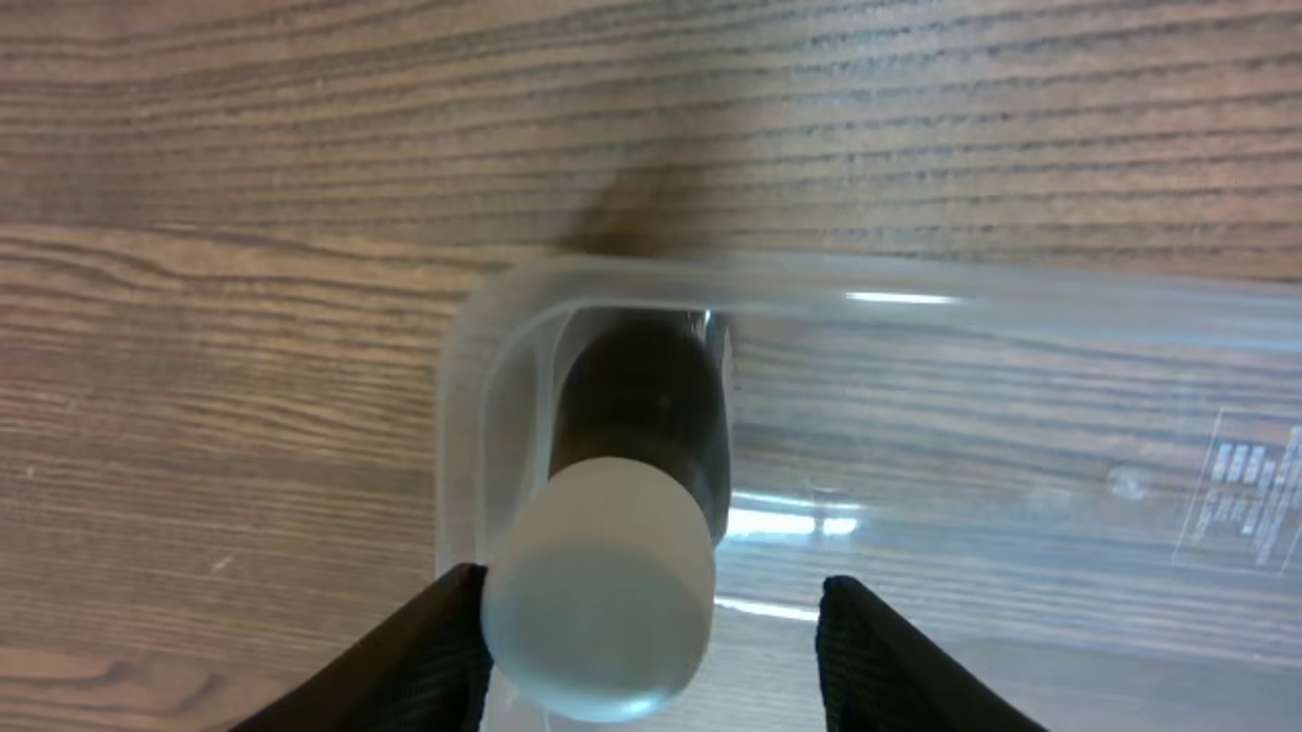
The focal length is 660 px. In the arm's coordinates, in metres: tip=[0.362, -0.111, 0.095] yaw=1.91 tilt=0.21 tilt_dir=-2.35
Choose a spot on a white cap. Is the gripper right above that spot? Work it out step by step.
White cap: at (611, 580)
Going straight down, the gripper lands at: (646, 601)
Error right in the picture ≈ -0.003 m
Error up in the picture ≈ 0.013 m
Picture right, in the arm's axes = (cos(yaw), sin(yaw)) = (cos(1.91), sin(1.91)) = (-0.333, 0.943)
Picture up, in the arm's axes = (-sin(yaw), cos(yaw)) = (-0.943, -0.333)
Move = error right · picture right + error up · picture up = -0.003 · (-0.333, 0.943) + 0.013 · (-0.943, -0.333) = (-0.011, -0.007) m
Target = tip + move = (0.362, -0.111) + (-0.011, -0.007) = (0.351, -0.118) m
Length of the move = √((-0.011)² + (-0.007)²) = 0.013 m
Lined up (within 0.02 m)? 0.013 < 0.02, so yes
